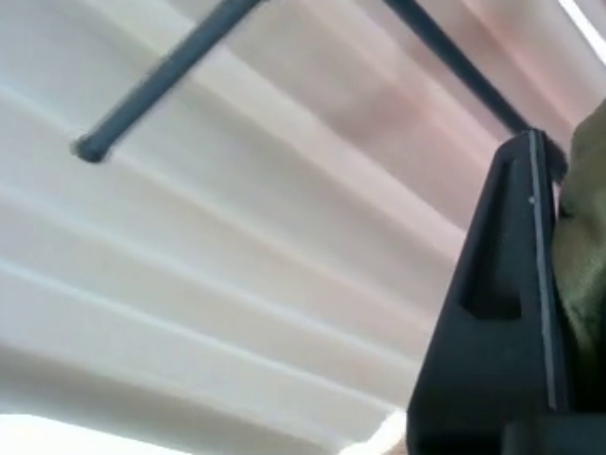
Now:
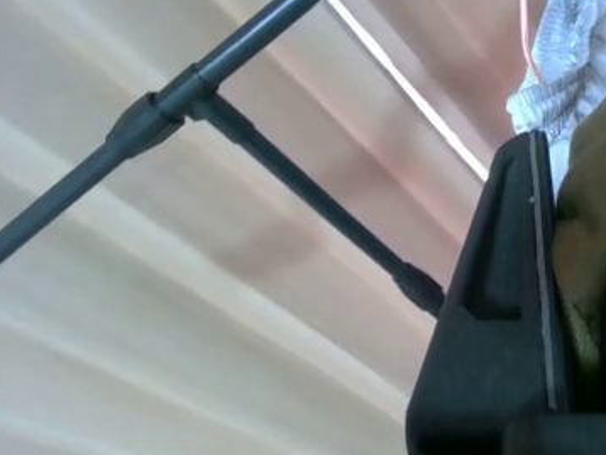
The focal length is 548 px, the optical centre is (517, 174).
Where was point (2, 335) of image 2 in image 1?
[143, 186]
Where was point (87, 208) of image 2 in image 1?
[208, 69]
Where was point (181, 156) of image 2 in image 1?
[291, 16]
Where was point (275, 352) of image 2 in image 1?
[380, 218]
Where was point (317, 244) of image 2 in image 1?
[420, 112]
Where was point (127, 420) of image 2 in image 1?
[250, 270]
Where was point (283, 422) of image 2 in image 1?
[385, 283]
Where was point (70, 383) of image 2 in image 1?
[201, 233]
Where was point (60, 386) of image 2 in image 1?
[193, 235]
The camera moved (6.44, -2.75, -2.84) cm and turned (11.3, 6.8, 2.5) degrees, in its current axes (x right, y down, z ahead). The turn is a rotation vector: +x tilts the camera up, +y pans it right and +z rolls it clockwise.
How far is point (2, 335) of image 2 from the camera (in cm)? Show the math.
Match in image 1: (143, 186)
Lens distortion: too large to triangulate
Depth ≈ 70.5 cm
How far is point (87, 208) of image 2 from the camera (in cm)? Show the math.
Match in image 1: (208, 69)
Lens distortion: too large to triangulate
Depth ≈ 66.6 cm
